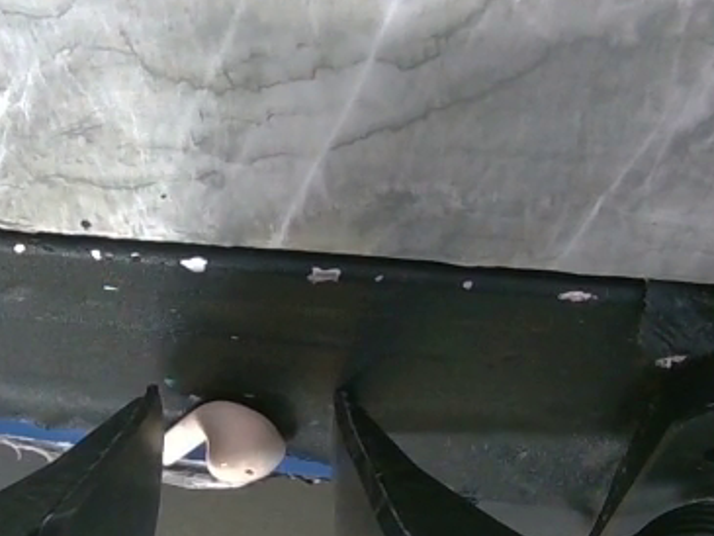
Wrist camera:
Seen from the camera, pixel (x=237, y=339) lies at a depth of 5.3 inches.
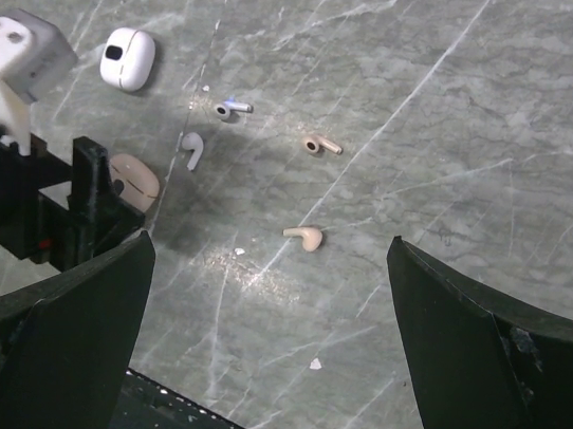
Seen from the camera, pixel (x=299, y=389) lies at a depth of 13.0 inches.
